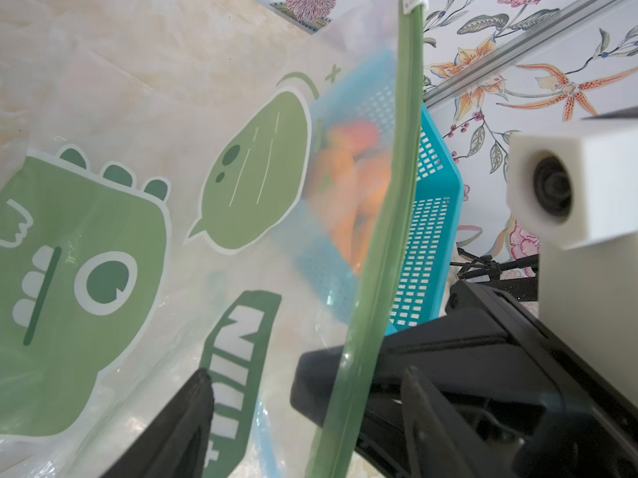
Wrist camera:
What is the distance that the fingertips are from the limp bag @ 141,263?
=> 209 millimetres
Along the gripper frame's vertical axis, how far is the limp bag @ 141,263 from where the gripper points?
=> 55 millimetres down
